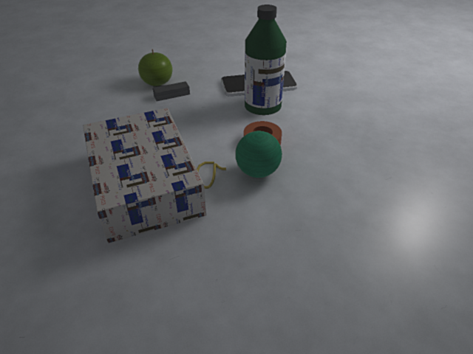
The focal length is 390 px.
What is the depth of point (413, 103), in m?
0.723
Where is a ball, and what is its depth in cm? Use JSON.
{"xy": [258, 154], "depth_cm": 52.8}
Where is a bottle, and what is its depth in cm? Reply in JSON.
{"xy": [264, 63], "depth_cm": 63.2}
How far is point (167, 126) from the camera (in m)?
0.572
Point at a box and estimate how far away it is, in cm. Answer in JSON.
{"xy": [142, 174], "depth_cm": 49.4}
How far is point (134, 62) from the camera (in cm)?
85.8
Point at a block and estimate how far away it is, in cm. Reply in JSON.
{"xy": [171, 91], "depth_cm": 73.2}
